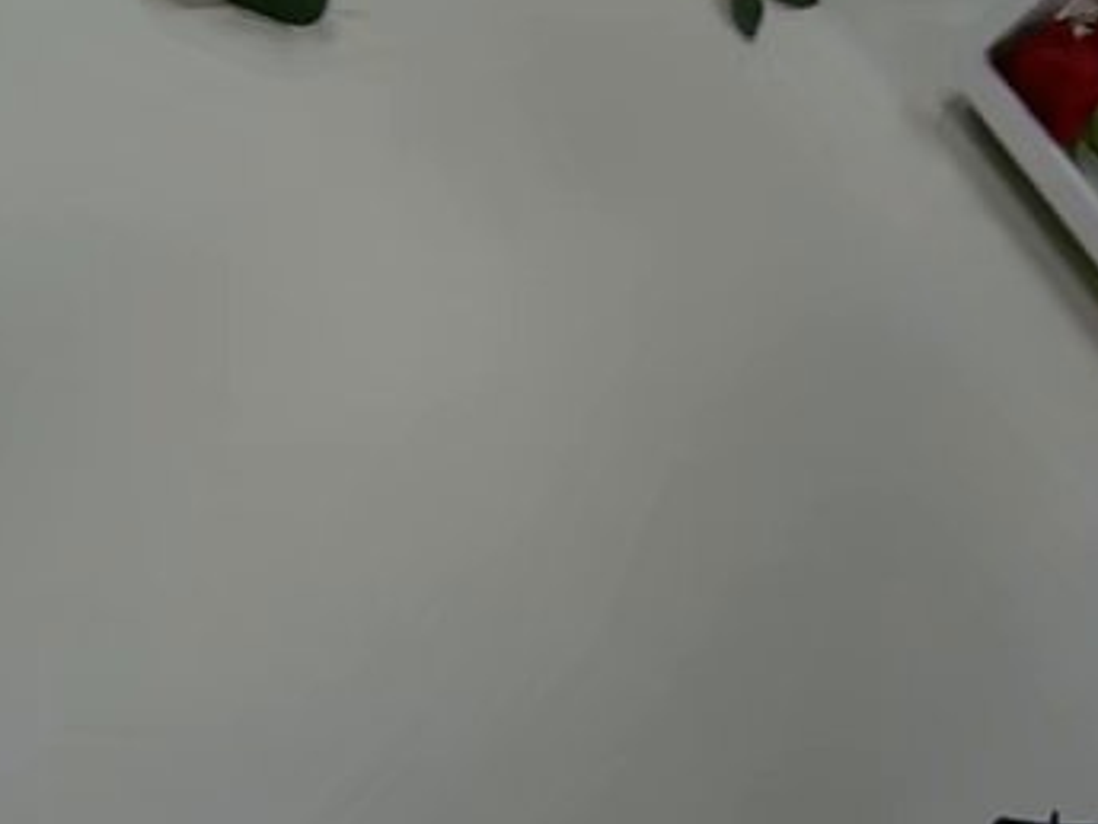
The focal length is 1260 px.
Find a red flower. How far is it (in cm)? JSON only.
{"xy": [1061, 81], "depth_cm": 76.3}
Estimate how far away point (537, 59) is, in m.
0.633
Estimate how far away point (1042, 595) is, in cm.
58.9
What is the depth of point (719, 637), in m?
0.485
